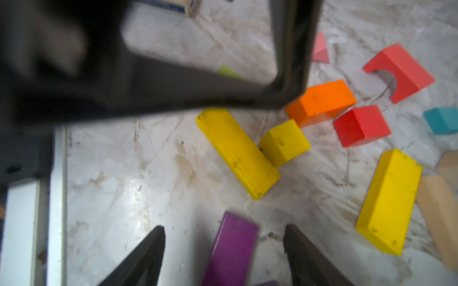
the purple bar at 230,249 from fingertips, gripper axes: 0.1 in right, 1.3 in down and 0.5 in forward
